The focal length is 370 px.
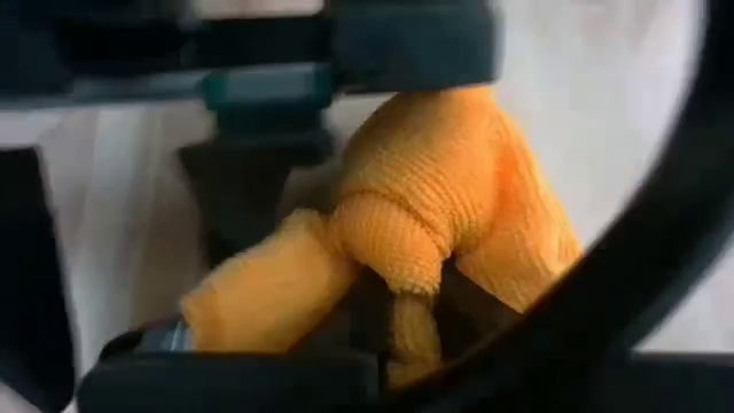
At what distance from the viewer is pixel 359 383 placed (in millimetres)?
40

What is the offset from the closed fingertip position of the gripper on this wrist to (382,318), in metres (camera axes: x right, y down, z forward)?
(-0.008, 0.003, -0.036)

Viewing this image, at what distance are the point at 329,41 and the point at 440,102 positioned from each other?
0.04 m

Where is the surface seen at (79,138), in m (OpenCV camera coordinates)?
(-0.100, -0.024, 0.128)

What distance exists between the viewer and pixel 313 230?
0.334 feet

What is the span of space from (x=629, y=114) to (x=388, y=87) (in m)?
0.11

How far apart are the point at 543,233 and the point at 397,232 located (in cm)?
3.9

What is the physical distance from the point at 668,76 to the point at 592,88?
0.099 ft

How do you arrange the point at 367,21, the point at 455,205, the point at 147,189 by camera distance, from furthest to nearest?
the point at 147,189
the point at 455,205
the point at 367,21

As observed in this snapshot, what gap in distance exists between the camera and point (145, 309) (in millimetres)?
111

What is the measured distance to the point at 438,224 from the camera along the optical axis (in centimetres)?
8.9

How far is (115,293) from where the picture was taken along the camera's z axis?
0.11 meters

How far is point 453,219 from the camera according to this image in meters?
0.09

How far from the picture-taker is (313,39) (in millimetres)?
70

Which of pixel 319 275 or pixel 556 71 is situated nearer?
pixel 319 275

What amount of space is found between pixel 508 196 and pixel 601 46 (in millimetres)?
90

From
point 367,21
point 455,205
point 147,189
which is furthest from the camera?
point 147,189

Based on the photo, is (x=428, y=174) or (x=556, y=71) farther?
(x=556, y=71)

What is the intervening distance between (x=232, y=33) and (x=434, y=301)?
7.0cm

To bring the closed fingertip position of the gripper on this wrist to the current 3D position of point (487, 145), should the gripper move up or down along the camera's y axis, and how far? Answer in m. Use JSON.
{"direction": "up", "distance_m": 0.035}

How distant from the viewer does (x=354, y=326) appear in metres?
0.07

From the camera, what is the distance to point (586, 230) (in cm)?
12.0

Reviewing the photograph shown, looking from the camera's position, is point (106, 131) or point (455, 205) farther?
point (106, 131)

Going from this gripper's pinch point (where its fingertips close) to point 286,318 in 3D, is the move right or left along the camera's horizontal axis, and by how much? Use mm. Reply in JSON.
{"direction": "left", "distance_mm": 33}

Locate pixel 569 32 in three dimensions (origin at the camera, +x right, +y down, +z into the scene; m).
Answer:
(0.078, -0.068, 0.143)

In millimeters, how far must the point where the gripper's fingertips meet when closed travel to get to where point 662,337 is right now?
80

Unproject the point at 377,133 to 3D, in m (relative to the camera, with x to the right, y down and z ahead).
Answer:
(0.002, -0.020, 0.101)
